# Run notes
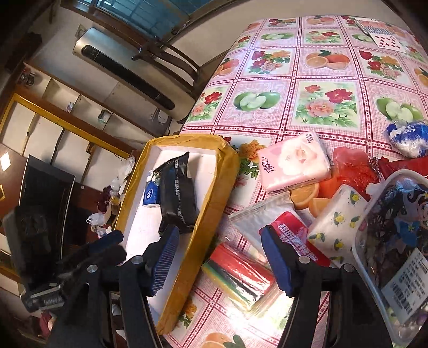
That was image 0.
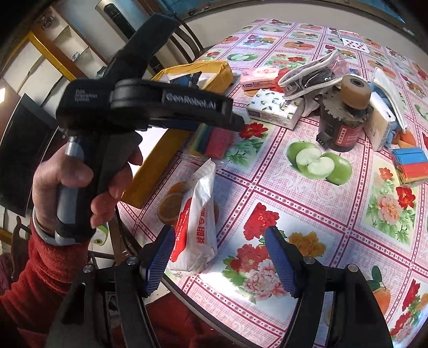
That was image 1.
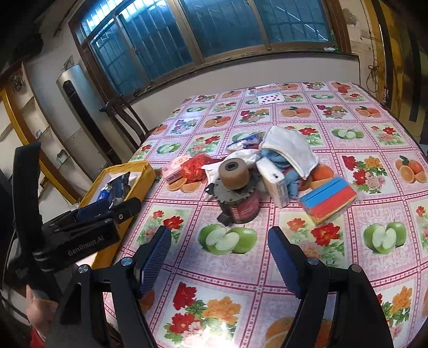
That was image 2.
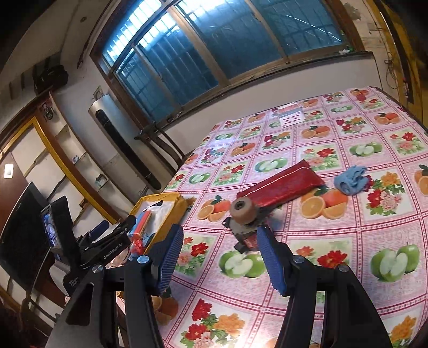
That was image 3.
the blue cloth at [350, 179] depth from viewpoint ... 194 mm.
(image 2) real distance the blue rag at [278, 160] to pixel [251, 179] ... 53 mm.
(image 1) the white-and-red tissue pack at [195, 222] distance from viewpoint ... 143 mm.
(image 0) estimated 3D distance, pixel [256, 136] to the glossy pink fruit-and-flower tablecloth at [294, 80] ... 127 mm.
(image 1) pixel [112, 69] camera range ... 72 mm.
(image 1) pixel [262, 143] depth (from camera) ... 210 mm.
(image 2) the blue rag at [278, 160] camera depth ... 226 mm.
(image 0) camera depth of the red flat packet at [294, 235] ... 131 mm.
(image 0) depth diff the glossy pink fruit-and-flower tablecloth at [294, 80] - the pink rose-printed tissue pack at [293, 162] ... 56 mm.
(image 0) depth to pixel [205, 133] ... 285 mm.
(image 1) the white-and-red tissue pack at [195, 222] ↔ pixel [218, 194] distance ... 64 mm.
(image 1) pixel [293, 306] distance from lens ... 115 mm.
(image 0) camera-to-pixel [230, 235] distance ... 198 mm.
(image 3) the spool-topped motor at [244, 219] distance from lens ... 207 mm.
